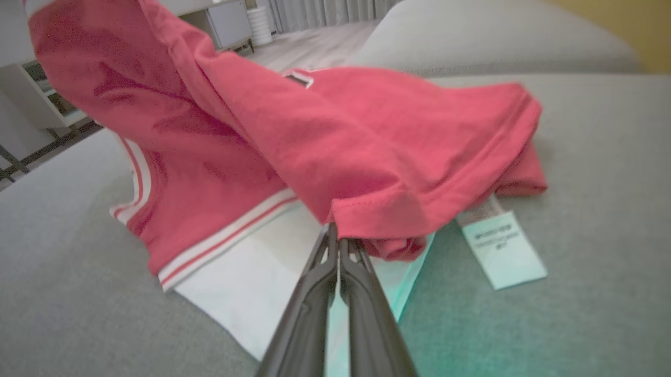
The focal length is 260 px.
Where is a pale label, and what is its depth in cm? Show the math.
Pixel: (503, 246)
Endpoints: (477, 206), (522, 283)
Apparent span = sqrt((522 - 477)**2 + (283 - 206)**2) = 89 px
Physical span ~ 4.6 cm
Depth = focal length * physical span / apparent span = 260 * 4.6 / 89 = 13.4 cm
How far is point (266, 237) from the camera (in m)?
0.160
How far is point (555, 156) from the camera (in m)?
0.163
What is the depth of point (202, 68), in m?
0.151
